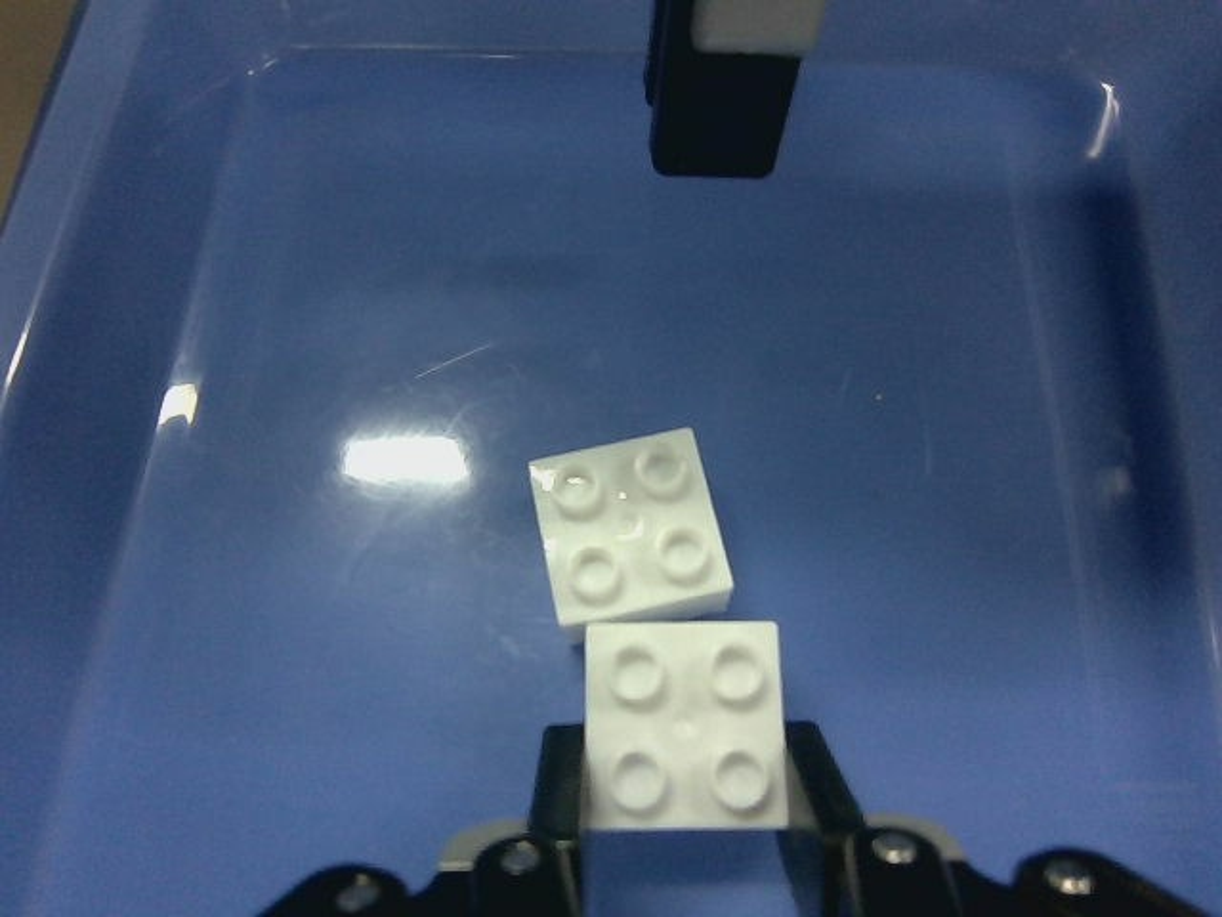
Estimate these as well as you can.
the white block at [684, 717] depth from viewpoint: 142 mm.
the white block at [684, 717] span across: 31 mm.
